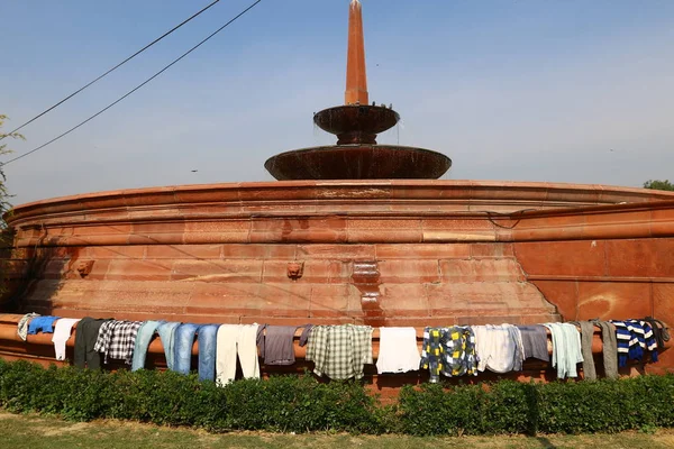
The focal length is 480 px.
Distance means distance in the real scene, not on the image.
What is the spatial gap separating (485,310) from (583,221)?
182cm

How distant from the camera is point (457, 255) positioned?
656cm

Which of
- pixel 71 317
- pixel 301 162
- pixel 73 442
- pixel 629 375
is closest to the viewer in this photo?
pixel 73 442

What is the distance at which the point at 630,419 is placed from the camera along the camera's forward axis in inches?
188

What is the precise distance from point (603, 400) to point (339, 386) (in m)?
2.64

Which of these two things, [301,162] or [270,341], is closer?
[270,341]

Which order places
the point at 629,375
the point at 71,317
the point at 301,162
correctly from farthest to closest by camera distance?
the point at 301,162
the point at 71,317
the point at 629,375

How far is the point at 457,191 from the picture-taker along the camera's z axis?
22.0ft

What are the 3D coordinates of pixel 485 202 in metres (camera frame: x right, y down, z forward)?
(2.14, -0.32, 6.87)

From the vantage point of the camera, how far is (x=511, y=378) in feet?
17.4

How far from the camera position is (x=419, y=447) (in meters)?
4.39

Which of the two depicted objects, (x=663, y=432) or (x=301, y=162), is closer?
(x=663, y=432)

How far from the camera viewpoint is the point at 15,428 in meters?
4.87

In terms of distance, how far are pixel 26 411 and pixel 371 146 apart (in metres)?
7.17

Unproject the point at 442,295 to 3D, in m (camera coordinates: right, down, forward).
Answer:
(1.34, 0.91, 6.09)

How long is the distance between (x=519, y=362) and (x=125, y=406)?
13.9ft

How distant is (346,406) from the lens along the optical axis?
4738mm

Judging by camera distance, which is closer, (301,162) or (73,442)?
(73,442)

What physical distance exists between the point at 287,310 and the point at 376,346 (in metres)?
1.35

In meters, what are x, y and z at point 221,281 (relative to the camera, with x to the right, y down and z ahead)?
(-1.54, 0.76, 6.36)

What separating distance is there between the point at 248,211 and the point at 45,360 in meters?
3.20

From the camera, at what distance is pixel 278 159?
1057 centimetres

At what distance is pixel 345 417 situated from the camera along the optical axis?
15.5 feet
